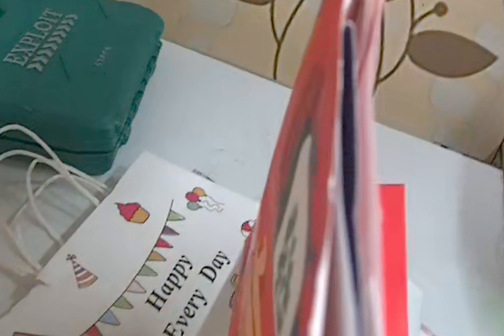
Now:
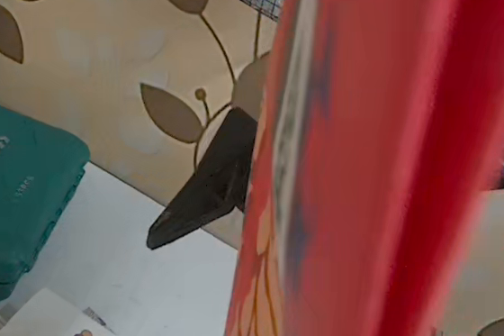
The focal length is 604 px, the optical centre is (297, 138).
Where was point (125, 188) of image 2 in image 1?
[206, 60]
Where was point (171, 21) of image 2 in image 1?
out of view
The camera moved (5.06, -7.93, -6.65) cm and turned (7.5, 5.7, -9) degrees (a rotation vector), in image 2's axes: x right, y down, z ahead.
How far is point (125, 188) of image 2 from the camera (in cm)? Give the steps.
Same point in image 1: (206, 60)
Lens distortion: small, but non-square pixels can throw off triangulation
Depth ≈ 81.0 cm
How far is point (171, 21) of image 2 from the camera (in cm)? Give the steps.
Same point in image 1: out of view, so can't triangulate
Depth ≈ 82.6 cm
